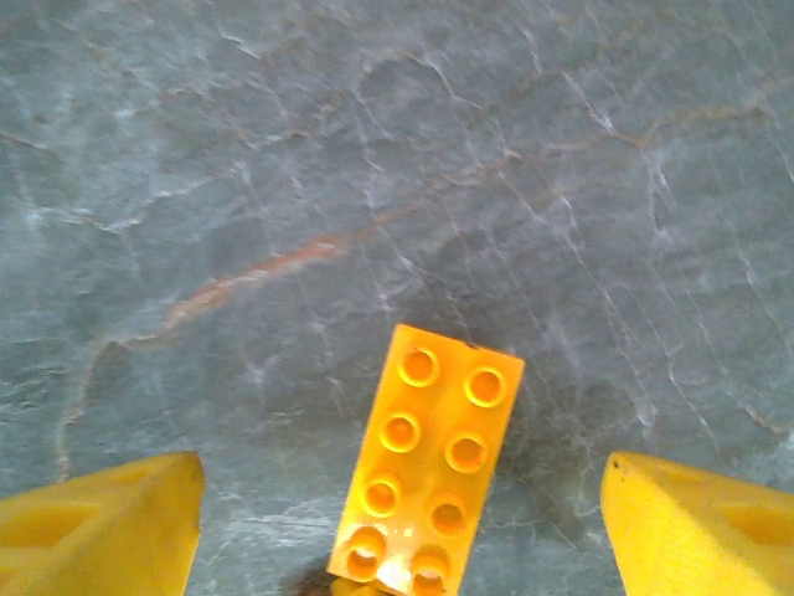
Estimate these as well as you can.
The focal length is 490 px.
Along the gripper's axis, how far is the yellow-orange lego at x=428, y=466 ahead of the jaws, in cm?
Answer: Approx. 1.6 cm.
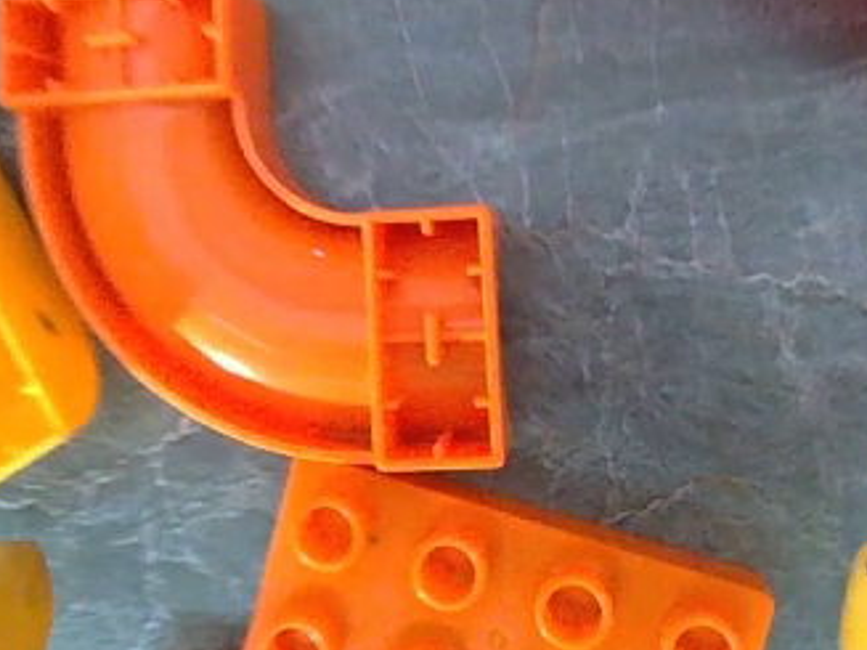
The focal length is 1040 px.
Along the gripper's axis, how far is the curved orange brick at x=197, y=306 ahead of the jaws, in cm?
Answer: Approx. 4.8 cm.
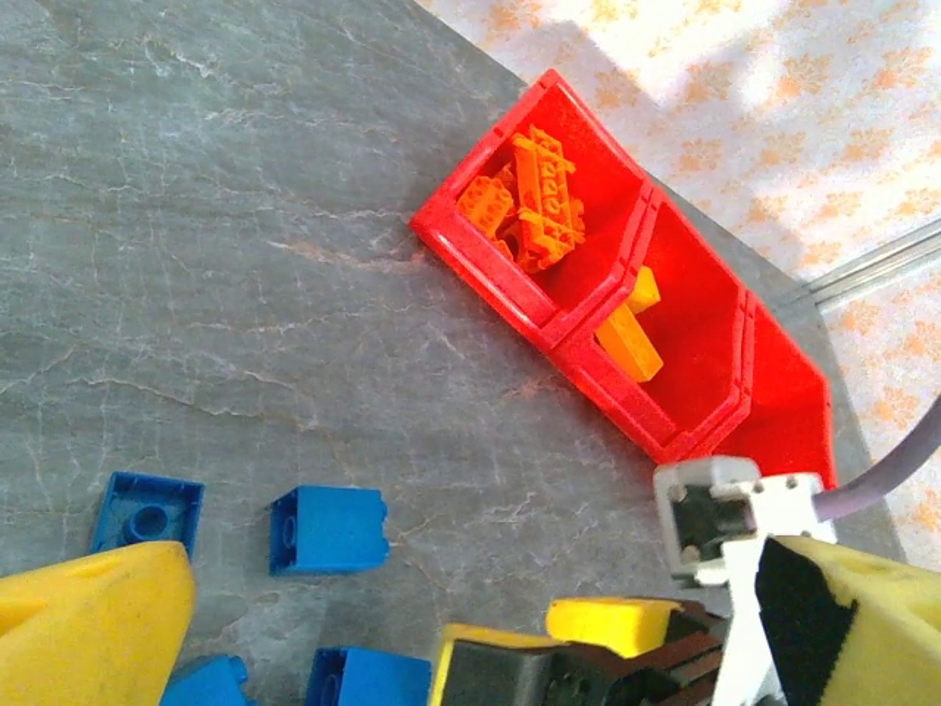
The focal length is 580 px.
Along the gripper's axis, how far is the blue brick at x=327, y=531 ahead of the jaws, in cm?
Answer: Approx. 10.9 cm.
